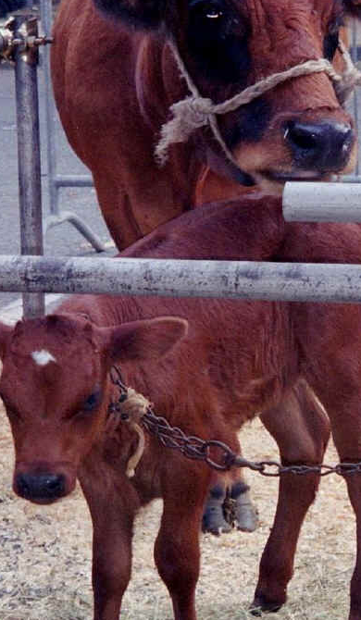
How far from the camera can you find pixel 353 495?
12.8 ft

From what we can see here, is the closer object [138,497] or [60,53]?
[138,497]

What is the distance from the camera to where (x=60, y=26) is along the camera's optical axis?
19.3 feet

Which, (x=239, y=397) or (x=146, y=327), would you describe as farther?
(x=239, y=397)

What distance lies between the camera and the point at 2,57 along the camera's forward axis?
13.0 feet

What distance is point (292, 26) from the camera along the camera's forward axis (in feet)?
12.6

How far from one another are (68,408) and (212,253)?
83 cm

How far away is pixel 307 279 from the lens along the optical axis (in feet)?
7.78

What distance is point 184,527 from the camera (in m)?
3.58

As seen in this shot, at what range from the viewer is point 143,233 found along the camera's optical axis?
522cm

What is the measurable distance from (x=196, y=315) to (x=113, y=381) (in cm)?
47

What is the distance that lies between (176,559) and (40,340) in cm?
86

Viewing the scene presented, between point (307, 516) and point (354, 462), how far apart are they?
2.85 feet

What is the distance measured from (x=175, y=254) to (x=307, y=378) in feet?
1.93

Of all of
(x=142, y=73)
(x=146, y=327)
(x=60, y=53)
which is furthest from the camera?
(x=60, y=53)

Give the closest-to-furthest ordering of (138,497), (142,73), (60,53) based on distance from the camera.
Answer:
(138,497), (142,73), (60,53)

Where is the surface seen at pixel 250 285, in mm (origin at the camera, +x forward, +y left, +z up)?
(2387, -131, 46)

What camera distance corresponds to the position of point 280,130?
3658mm

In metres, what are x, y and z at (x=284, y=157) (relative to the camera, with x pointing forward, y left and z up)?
(3.66, -0.30, 0.44)

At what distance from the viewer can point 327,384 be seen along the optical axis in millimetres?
3834

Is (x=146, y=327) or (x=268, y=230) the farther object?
(x=268, y=230)

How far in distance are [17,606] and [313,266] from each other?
7.30 feet

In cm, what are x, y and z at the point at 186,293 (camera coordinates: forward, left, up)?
(243, -1, 3)
